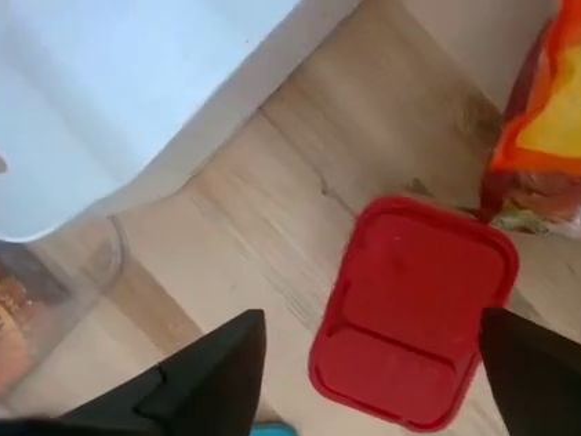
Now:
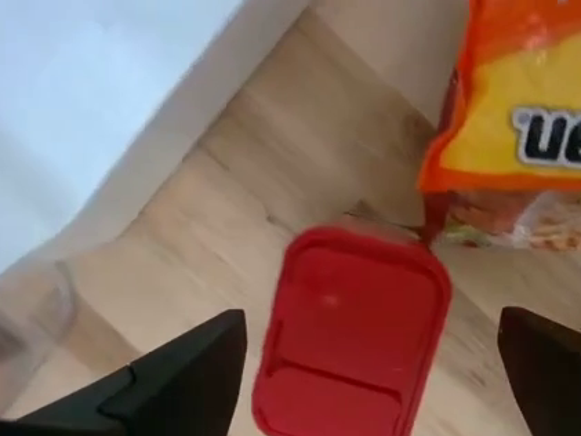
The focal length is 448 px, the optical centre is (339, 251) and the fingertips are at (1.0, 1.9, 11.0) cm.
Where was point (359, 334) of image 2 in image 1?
[423, 302]
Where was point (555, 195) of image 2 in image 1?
out of view
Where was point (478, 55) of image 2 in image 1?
[567, 37]
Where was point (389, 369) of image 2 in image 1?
[448, 338]
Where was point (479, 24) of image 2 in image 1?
[572, 4]
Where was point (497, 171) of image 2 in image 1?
[575, 155]
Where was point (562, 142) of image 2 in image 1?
out of view
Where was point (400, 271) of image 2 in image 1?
[471, 243]
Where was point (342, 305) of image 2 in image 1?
[410, 272]
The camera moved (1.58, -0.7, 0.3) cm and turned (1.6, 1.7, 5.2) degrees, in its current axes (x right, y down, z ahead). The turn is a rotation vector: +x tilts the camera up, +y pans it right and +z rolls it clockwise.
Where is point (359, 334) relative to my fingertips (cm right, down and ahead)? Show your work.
Match in image 1: (423, 302)
Lens distortion: small
Without the rotation = (423, 302) rotated by (-1.6, -1.7, -5.2) degrees = (414, 307)
Parallax in x = 414 - 359 = 55 px
Pixels from centre = 414 - 339 = 75 px
Depth = (focal length * move right - pixels from centre * move ahead) / parallax = (448 * 1.58 - 75 * 0.3) / 55 = (707.84 - 22.5) / 55 = 685.34 / 55 = 12.5 cm
Right of the camera = (x - centre x) * depth / focal length = (359 - 339) * 12.5 / 448 = 0.6 cm
Down from the camera = (y - centre y) * depth / focal length = (334 - 251) * 12.5 / 448 = 2.3 cm
From the fingertips = (right, down, depth) - fingertips = (0.6, 2.3, 12.5) - (1.0, 1.9, 11.0) = (-0.4, 0.4, 1.5) cm
If I closed now, would that point be between the fingertips? maybe
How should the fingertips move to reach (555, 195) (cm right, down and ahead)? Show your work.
Match in image 1: out of view, so can't triangulate
Depth by eye ≈ 14.2 cm
Right of the camera = (x - centre x) * depth / focal length = (555 - 339) * 14.2 / 448 = 6.8 cm
Down from the camera = (y - centre y) * depth / focal length = (195 - 251) * 14.2 / 448 = -1.8 cm
From the fingertips = (right, down, depth) - fingertips = (6.8, -1.8, 14.2) - (1.0, 1.9, 11.0) = (5.8, -3.7, 3.2) cm
If I closed now, would that point be between the fingertips? no
